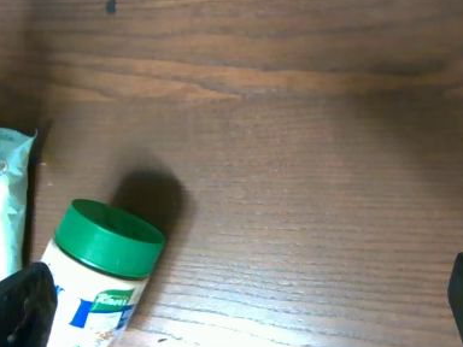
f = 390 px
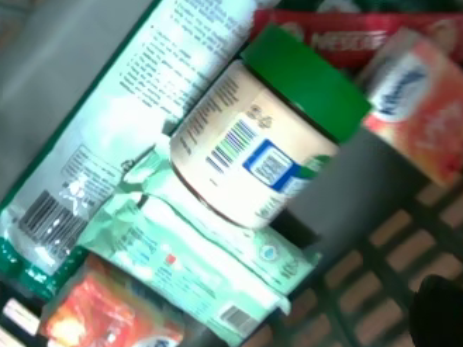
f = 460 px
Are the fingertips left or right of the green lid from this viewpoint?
Left
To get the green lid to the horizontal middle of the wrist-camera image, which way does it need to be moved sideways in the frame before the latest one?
Right
